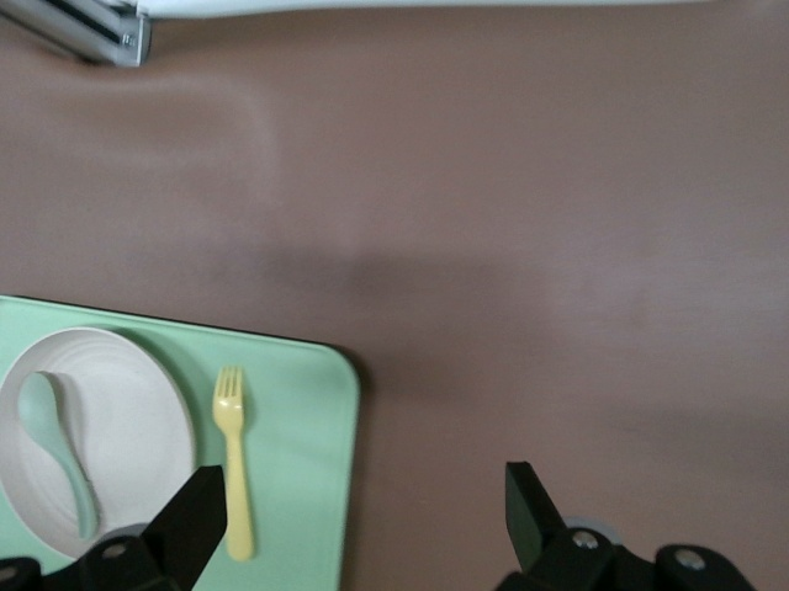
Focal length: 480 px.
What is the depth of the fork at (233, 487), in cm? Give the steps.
Actual span ≈ 15.5 cm
Opposite edges: (225, 367), (238, 559)
Span in the image = √((238 - 225)² + (559 - 367)²) = 192 px
Distance from the camera = focal length × actual span / span in the image = 480 × 15.5 / 192 = 38.8 cm
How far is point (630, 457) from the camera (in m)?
0.318
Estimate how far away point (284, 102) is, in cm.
36.5
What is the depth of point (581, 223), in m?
0.320
